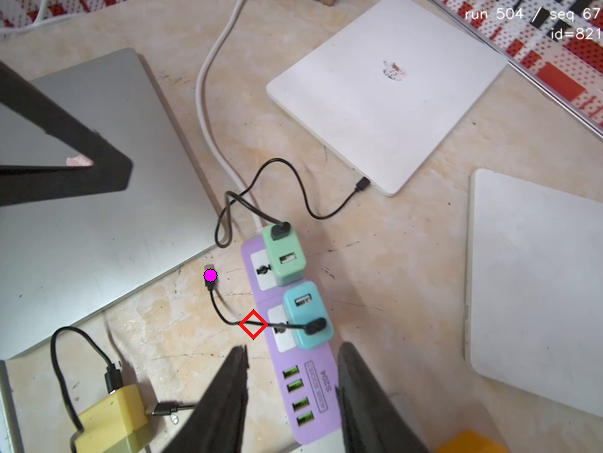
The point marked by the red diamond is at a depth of 0.243 meters.
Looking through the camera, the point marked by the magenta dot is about 0.248 meters away.
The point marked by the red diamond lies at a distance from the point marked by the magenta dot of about 0.062 meters.
